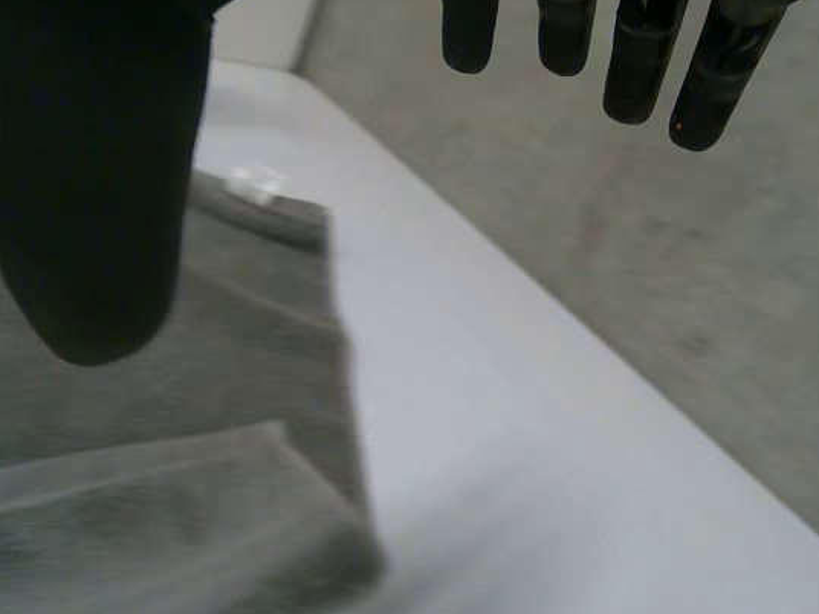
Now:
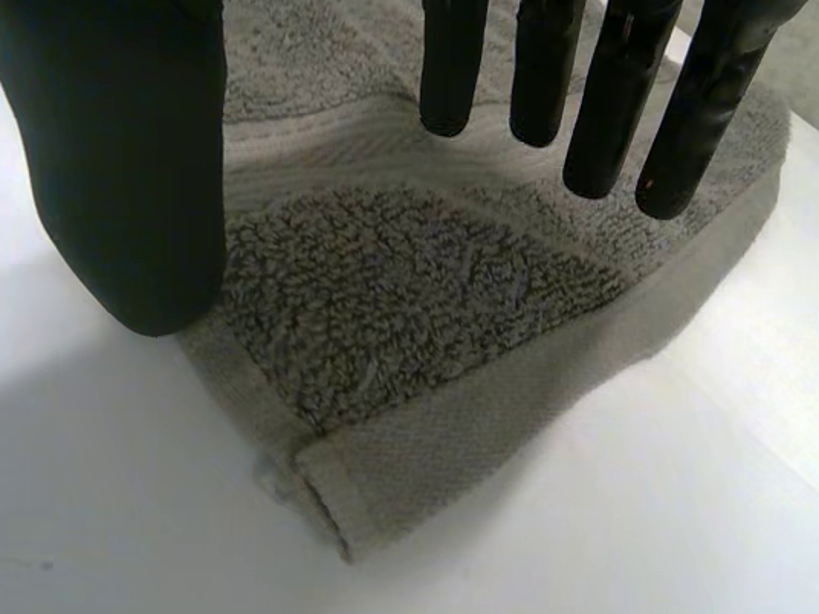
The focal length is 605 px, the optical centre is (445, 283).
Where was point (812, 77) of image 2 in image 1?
[718, 425]
